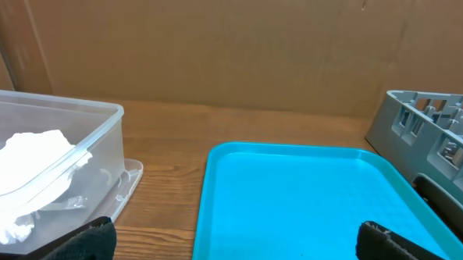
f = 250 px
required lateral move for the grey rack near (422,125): right
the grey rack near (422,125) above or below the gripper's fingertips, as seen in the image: above
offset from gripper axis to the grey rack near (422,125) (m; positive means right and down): 0.283, 0.075
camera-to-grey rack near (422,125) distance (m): 0.383
